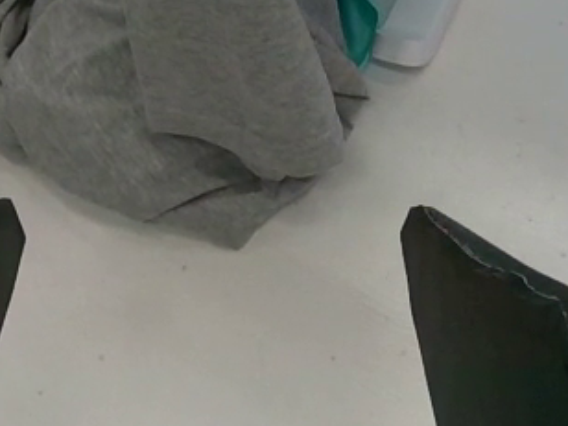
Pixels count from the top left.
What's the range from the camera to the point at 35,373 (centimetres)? 39.9 centimetres
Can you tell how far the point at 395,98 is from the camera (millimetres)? 421 millimetres
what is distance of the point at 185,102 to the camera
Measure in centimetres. 33.6 centimetres
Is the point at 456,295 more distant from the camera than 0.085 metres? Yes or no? yes
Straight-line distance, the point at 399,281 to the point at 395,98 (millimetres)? 108 millimetres
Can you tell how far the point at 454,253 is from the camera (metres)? 0.124 metres
